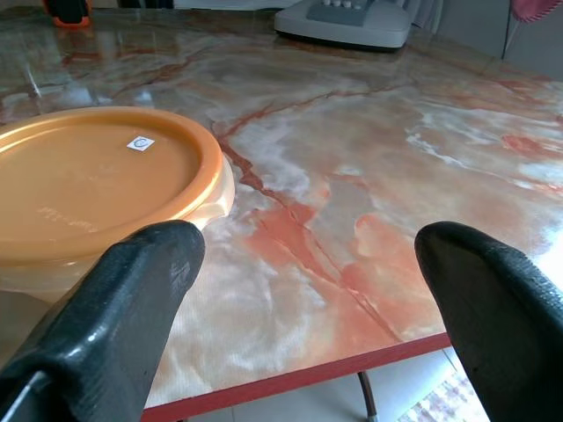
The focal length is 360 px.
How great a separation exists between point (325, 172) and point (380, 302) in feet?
0.425

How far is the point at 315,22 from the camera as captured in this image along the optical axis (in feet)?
1.993

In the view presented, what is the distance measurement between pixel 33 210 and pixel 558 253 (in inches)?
11.96

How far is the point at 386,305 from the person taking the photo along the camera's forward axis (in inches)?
7.56

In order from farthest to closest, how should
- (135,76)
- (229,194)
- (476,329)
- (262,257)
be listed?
(135,76) → (262,257) → (229,194) → (476,329)

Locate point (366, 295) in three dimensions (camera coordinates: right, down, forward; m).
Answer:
(0.047, 0.049, 0.196)

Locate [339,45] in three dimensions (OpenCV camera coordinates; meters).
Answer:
(0.104, -0.285, 0.625)

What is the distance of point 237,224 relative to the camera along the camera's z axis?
23.6 centimetres

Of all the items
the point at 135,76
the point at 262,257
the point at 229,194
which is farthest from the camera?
the point at 135,76

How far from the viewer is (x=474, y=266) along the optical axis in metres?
0.076

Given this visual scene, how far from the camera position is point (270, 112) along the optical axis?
38.2 cm

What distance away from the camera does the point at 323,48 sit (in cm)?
60.8

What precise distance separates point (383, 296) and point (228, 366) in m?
0.091

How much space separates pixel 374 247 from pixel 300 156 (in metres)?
0.117

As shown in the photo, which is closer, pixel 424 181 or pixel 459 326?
pixel 459 326

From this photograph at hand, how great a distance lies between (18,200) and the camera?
0.159 m

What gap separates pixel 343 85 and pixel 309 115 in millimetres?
115

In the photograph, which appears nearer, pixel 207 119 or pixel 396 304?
pixel 396 304

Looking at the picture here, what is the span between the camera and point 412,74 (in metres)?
0.527

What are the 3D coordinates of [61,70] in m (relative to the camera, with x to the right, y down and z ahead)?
(-0.273, -0.169, 0.439)

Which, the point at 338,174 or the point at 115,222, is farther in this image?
the point at 338,174

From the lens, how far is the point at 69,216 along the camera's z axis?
15.3cm

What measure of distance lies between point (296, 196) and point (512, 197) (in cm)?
17.6
